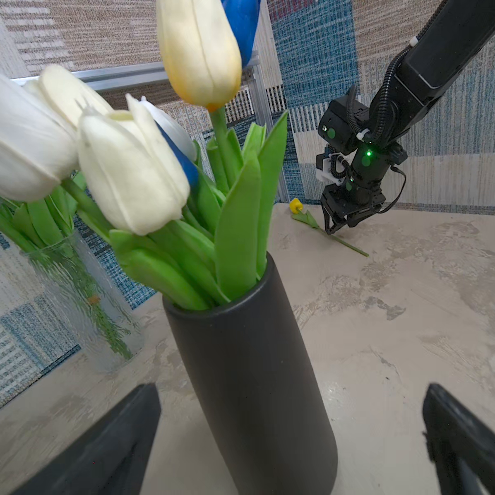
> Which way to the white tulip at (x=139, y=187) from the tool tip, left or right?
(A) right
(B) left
(B) left
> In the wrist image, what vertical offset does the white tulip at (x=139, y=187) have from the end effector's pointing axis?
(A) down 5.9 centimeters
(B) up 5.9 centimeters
(B) up 5.9 centimeters
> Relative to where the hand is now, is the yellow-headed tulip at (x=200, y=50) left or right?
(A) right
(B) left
(B) left
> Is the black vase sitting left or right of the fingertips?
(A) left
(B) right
(A) left
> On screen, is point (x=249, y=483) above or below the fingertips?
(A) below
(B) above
(A) below
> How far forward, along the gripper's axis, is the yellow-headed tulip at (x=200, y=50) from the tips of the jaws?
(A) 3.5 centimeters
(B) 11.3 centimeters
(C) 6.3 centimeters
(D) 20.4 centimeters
(C) 6.3 centimeters
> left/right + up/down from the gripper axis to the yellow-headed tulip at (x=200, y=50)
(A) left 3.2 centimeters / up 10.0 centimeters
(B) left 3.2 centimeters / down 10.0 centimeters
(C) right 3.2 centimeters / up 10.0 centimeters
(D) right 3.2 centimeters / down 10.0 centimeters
(A) left 3.2 centimeters / up 10.0 centimeters
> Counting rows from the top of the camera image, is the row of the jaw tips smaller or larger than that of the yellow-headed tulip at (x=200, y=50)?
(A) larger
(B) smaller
(A) larger
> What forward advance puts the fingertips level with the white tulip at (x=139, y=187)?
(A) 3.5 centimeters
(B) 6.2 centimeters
(A) 3.5 centimeters
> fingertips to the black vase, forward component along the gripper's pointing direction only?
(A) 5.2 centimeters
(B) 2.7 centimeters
(A) 5.2 centimeters
